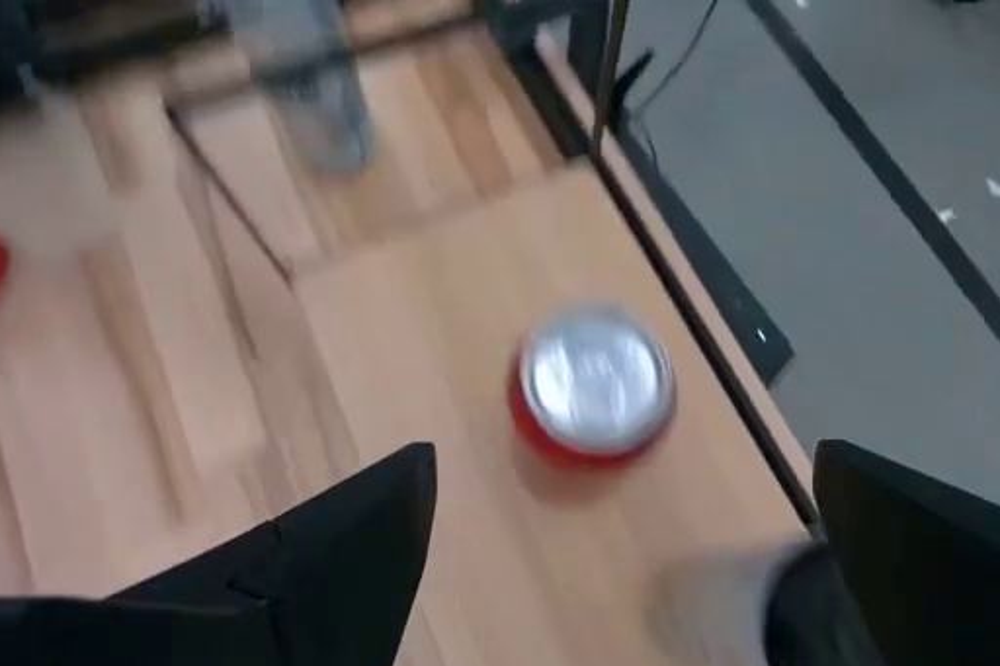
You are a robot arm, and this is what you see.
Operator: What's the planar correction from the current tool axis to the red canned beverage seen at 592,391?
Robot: left 3mm, down 38mm
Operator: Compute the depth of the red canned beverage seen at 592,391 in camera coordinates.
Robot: 229mm
